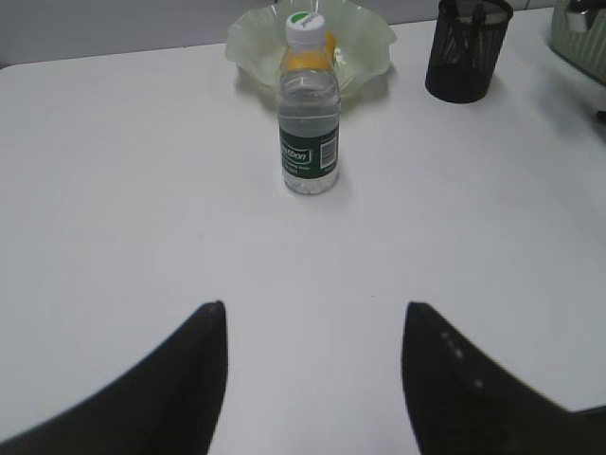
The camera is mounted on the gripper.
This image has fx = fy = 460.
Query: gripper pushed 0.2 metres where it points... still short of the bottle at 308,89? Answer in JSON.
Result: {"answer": true}
